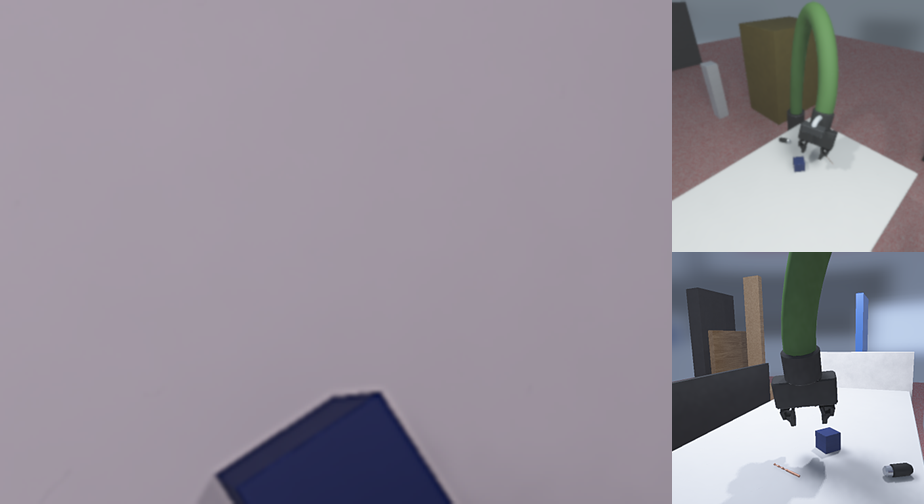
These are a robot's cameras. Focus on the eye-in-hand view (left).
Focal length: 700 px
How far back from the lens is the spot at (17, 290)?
17.7cm

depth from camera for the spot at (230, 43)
21.1cm

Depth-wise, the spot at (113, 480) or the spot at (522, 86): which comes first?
the spot at (113, 480)

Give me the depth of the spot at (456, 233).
21.7cm

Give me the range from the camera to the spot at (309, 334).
19.7cm

